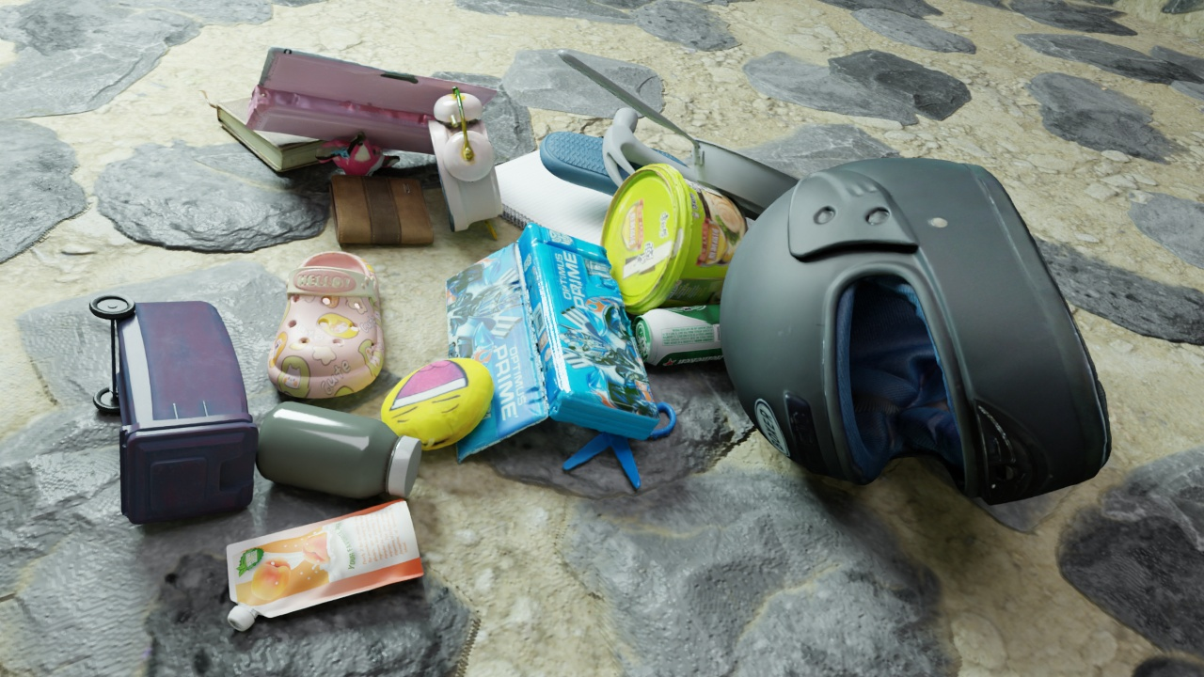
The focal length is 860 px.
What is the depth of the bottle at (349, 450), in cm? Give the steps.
Opposite edges: (257, 437), (418, 470)
True span ≈ 11.9 cm
Apparent span = sqrt((418 - 257)^2 + (470 - 437)^2) = 164 px
Distance = focal length * true span / apparent span = 860 * 11.9 / 164 = 62.4 cm
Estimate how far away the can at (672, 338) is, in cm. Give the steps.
Opposite edges: (635, 338), (719, 331)
True span ≈ 7.9 cm
Apparent span = sqrt((719 - 635)^2 + (338 - 331)^2) = 84 px
Distance = focal length * true span / apparent span = 860 * 7.9 / 84 = 80.9 cm
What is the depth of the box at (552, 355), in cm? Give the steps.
Opposite edges: (532, 223), (532, 425)
True span ≈ 17.7 cm
Apparent span = 425 - 223 = 202 px
Distance = focal length * true span / apparent span = 860 * 17.7 / 202 = 75.4 cm
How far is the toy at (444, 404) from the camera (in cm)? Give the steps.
Opposite edges: (382, 404), (490, 404)
True span ≈ 8.7 cm
Apparent span = 490 - 382 = 108 px
Distance = focal length * true span / apparent span = 860 * 8.7 / 108 = 69.3 cm
